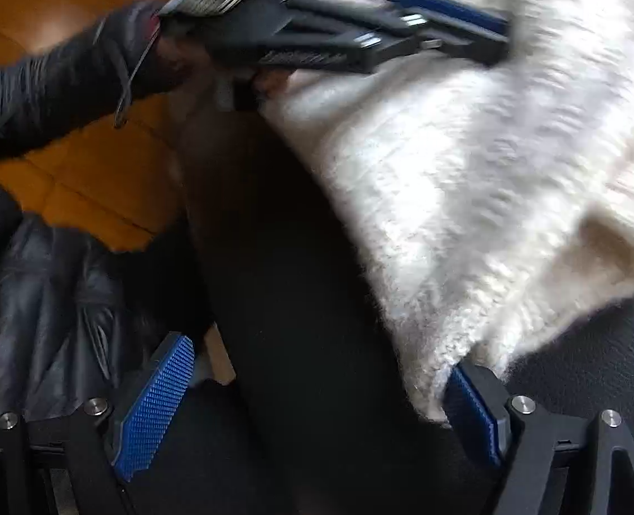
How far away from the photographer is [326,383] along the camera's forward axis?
151 mm

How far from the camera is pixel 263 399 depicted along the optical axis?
0.575 feet

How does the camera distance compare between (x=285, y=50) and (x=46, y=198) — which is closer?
(x=285, y=50)

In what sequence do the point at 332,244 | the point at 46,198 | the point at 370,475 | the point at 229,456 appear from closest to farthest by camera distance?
the point at 370,475 → the point at 332,244 → the point at 229,456 → the point at 46,198

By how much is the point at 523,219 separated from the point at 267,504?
0.956 feet

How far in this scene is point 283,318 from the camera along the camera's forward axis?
0.186 meters

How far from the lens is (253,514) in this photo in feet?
0.768

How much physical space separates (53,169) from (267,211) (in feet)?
4.111

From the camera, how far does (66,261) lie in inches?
10.99

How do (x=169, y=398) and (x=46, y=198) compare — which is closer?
(x=169, y=398)

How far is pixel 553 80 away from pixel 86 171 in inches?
56.00

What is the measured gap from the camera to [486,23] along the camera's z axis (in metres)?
0.116

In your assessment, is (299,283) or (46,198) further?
(46,198)

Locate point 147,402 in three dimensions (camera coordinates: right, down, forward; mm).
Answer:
(-45, 40, 79)

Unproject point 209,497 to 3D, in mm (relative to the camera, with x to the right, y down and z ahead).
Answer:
(-86, 199, 221)

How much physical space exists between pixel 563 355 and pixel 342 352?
0.095 metres

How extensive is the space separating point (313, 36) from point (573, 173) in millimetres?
110

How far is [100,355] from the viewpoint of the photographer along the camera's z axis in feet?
0.841

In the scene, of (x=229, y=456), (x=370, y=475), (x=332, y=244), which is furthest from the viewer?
(x=229, y=456)

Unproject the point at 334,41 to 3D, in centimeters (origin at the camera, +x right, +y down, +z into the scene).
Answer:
(0.8, -8.4, 11.5)

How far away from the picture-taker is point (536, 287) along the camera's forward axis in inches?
3.80

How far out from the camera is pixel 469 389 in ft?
0.272
